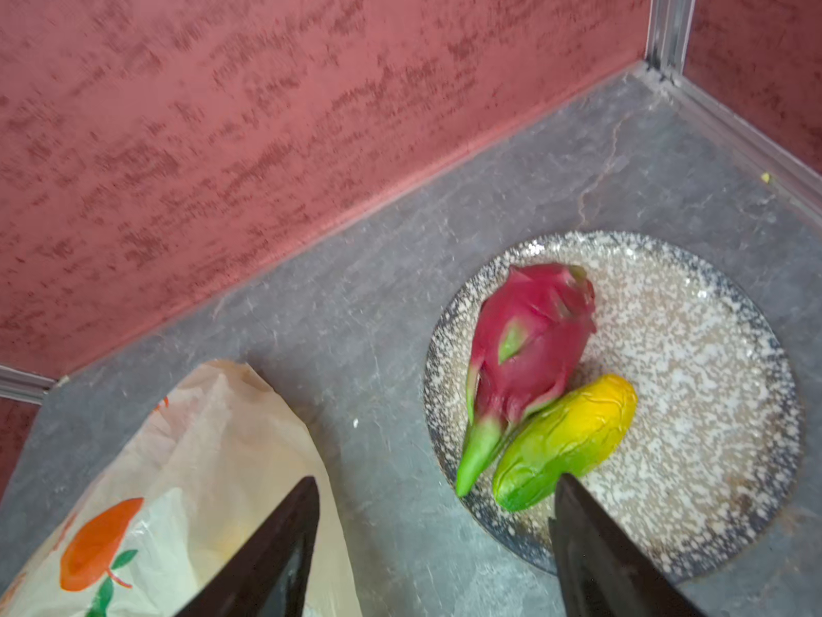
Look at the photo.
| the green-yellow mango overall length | 119 mm |
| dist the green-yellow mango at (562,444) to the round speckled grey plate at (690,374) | 119 mm |
